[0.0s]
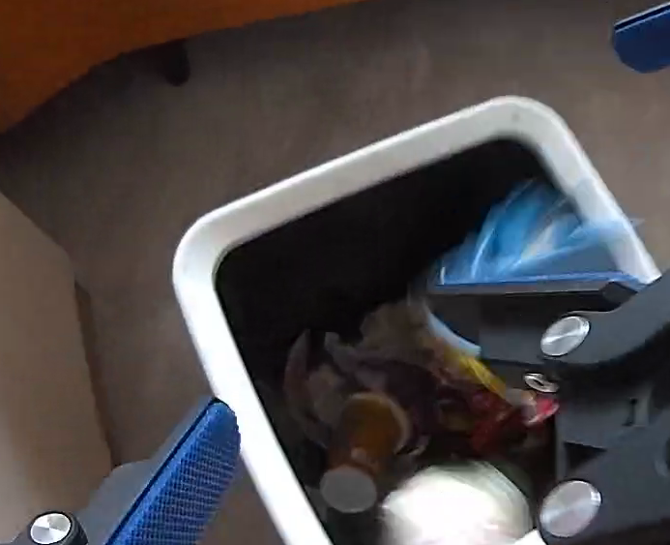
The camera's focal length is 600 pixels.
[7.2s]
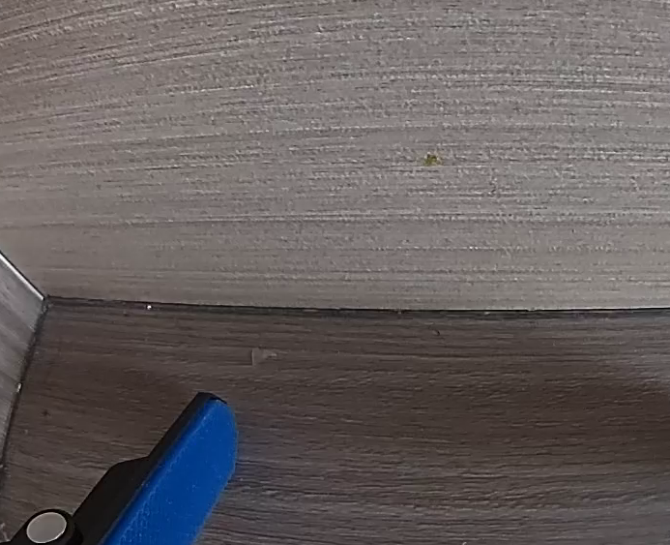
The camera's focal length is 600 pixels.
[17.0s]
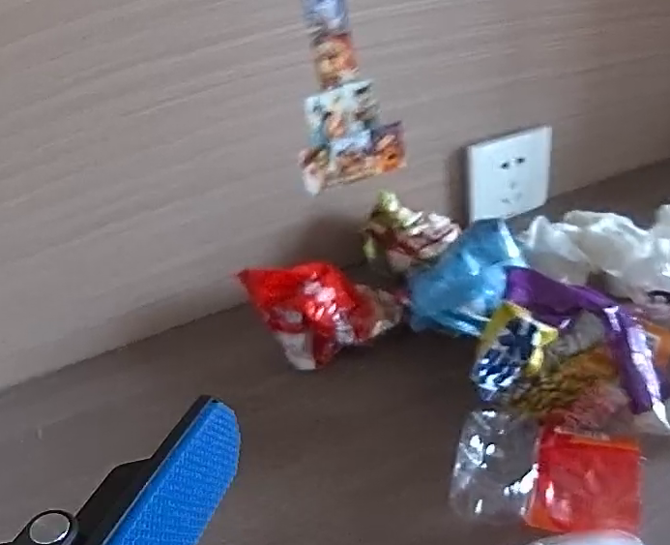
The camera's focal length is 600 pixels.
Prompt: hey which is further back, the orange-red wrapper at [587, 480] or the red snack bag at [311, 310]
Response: the red snack bag

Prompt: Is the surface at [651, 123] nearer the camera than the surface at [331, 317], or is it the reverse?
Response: the surface at [331, 317]

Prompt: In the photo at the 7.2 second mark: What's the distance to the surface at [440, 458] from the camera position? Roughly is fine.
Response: 4 inches

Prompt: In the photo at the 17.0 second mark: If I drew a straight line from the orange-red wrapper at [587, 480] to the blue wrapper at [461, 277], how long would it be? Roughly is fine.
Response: 6 inches

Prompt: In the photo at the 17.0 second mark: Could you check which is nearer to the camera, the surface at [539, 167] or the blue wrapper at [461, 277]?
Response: the blue wrapper at [461, 277]

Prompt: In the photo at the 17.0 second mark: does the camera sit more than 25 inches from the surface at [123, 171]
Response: no

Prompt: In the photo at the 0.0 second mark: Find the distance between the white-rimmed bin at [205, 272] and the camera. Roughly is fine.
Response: 10 inches

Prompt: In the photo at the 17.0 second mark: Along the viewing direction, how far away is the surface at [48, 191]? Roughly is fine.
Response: 13 inches

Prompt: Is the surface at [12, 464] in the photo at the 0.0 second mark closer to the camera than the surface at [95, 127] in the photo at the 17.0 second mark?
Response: yes

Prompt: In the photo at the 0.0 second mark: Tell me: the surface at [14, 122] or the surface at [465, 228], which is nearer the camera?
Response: the surface at [465, 228]

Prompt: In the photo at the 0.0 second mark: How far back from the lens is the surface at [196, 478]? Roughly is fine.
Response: 4 inches

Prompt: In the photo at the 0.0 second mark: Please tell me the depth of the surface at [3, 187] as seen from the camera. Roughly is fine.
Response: 24 inches

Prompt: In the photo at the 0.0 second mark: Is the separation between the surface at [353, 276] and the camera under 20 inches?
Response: yes

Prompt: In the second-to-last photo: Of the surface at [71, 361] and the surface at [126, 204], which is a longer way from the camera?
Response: the surface at [71, 361]

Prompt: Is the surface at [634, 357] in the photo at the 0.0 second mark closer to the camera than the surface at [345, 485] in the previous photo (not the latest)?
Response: yes

